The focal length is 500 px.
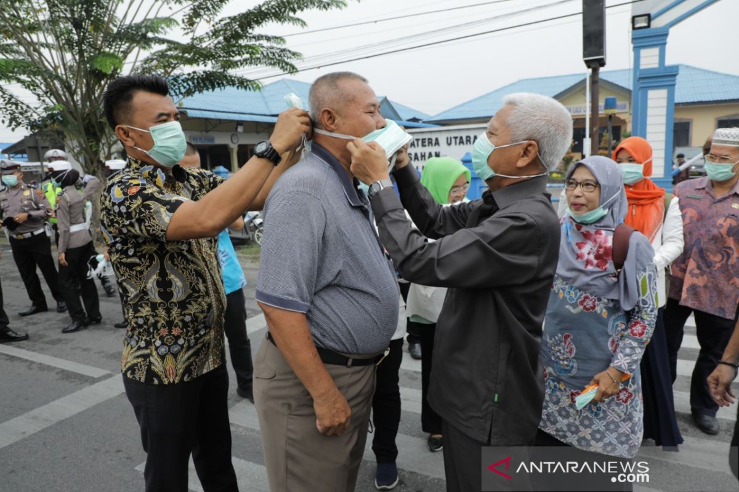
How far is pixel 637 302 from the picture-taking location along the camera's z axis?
226cm

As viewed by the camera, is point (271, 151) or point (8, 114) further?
point (8, 114)

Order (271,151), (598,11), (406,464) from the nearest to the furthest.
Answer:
(271,151) < (406,464) < (598,11)

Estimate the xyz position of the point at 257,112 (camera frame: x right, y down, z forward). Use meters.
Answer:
(-4.18, -5.00, 18.72)

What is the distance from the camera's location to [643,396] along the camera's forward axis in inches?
118

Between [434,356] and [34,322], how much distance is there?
20.5ft

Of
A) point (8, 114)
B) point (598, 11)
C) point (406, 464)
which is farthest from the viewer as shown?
point (8, 114)

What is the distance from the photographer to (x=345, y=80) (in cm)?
175

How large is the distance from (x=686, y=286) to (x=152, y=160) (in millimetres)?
3416

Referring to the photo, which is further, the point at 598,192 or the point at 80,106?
the point at 80,106

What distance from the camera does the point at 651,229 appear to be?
3367 millimetres

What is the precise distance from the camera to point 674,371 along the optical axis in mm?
3676

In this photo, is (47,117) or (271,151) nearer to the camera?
(271,151)

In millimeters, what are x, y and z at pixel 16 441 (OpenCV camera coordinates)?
(-2386, 1325, 3385)

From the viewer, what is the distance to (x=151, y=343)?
1.93m

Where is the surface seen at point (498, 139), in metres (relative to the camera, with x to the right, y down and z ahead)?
(0.47, -0.39, 1.83)

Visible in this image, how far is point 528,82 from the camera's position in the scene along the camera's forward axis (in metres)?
29.6

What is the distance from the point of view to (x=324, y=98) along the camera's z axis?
69.0 inches

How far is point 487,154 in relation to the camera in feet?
6.13

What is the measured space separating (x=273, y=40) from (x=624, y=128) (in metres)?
22.6

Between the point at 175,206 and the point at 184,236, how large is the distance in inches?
4.7

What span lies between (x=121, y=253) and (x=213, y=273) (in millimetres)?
358

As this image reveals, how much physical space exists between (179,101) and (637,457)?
1043 cm
